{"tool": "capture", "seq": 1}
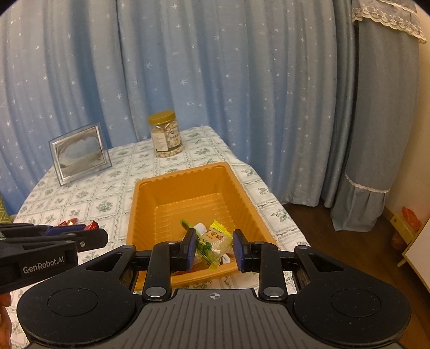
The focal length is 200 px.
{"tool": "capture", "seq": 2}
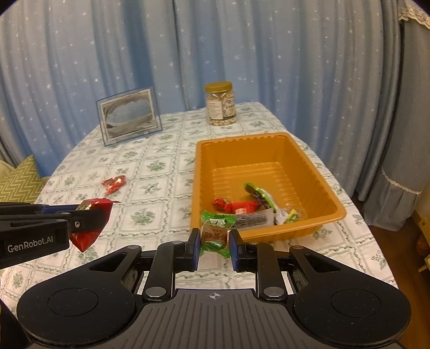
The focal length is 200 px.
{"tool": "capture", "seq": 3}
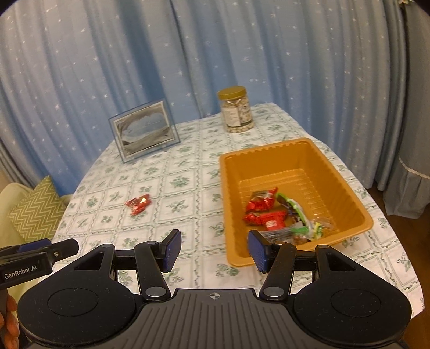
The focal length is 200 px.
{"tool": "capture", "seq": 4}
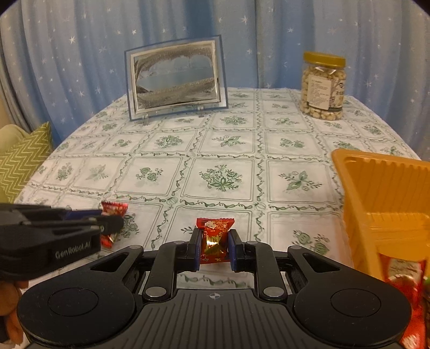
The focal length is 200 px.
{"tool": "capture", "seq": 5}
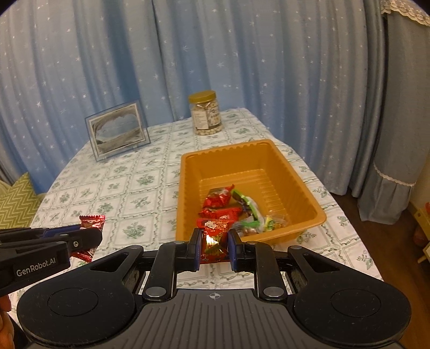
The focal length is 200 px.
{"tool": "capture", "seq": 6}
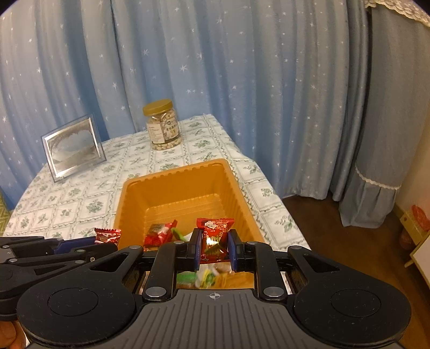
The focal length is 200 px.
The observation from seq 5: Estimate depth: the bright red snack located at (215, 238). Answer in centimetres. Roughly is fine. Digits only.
14

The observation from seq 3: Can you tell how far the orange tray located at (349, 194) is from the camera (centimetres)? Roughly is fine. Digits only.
26

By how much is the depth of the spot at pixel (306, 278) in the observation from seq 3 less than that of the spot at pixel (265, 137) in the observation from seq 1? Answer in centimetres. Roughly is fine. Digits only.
75

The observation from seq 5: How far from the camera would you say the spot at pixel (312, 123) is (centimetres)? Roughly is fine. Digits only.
100

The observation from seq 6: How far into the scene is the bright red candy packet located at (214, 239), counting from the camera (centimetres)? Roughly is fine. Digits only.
14

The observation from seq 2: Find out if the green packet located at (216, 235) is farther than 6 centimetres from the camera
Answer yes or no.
Yes.

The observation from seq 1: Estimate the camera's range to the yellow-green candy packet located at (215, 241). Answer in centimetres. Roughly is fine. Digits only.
14

